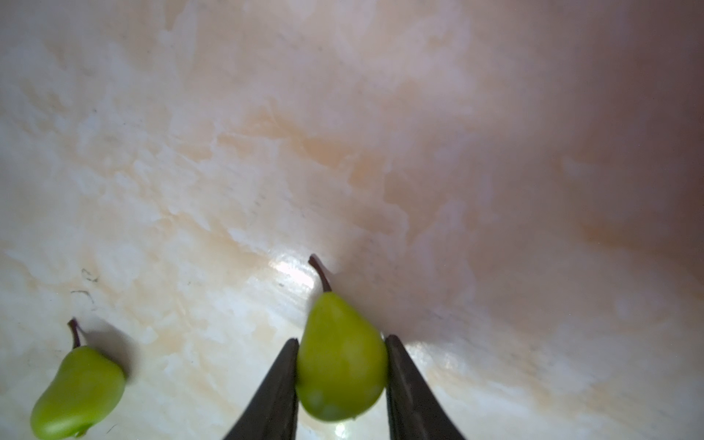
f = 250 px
**Question:** Where along the depth axis is the green pear at (339, 358), counting from the camera?
[A] 51 mm
[B] 77 mm
**Answer:** B

**Question:** Pixel (371, 289) — depth?
[A] 95 mm
[B] 141 mm
**Answer:** A

**Question:** Tell me the distance from the viewpoint to pixel (466, 109).
[A] 77 mm
[B] 40 mm
**Answer:** A

**Question:** How far does the camera sit from pixel (222, 126)?
[A] 142 mm
[B] 92 mm
**Answer:** B

**Question:** distance from camera to pixel (245, 15)?
[A] 57 mm
[B] 82 mm
**Answer:** B

**Question:** Pixel (300, 278) is how far from the camera?
[A] 100 mm
[B] 48 mm
**Answer:** A

**Question:** I want to know how far pixel (59, 172) is from the camera.
[A] 57 mm
[B] 110 mm
[C] 30 mm
[D] 16 mm
**Answer:** B

**Question:** what is distance of pixel (243, 156) to the camera
[A] 45 mm
[B] 93 mm
**Answer:** B

